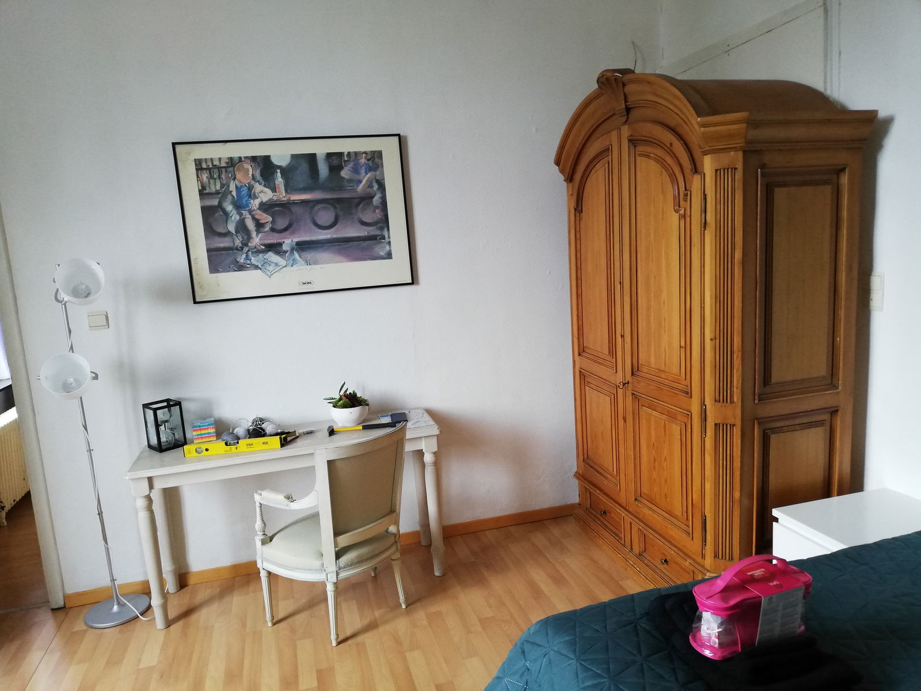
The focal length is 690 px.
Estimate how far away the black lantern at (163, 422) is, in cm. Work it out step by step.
Endpoints: (161, 399), (168, 450)
Actual size ≈ 22.9 cm
Size in the image = √((168 − 161)² + (450 − 399)²) = 51 px
Distance = focal length × actual size ÷ size in the image = 690 × 22.9 ÷ 51 = 309.8 cm
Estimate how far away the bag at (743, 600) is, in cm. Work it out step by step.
Endpoints: (693, 623), (811, 584)
Actual size ≈ 27.8 cm
Size in the image = √((811 − 693)² + (623 − 584)²) = 124 px
Distance = focal length × actual size ÷ size in the image = 690 × 27.8 ÷ 124 = 154.7 cm
